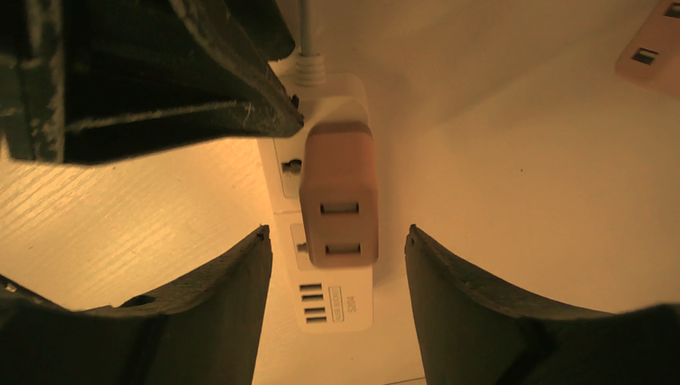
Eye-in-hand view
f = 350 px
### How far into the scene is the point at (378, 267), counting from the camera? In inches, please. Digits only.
9.3

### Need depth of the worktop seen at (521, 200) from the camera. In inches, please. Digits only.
8.1

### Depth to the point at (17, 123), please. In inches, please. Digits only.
2.8

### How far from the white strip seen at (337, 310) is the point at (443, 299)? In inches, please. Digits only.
5.0

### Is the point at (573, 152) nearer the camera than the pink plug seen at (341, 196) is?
no

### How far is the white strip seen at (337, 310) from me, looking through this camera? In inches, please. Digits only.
8.3

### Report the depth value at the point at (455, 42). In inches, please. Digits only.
6.0

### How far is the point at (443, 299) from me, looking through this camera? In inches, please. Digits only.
3.7

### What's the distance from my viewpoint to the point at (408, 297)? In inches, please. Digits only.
10.0

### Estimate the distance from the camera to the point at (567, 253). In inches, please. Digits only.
9.1

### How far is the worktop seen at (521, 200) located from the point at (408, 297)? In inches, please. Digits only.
4.1

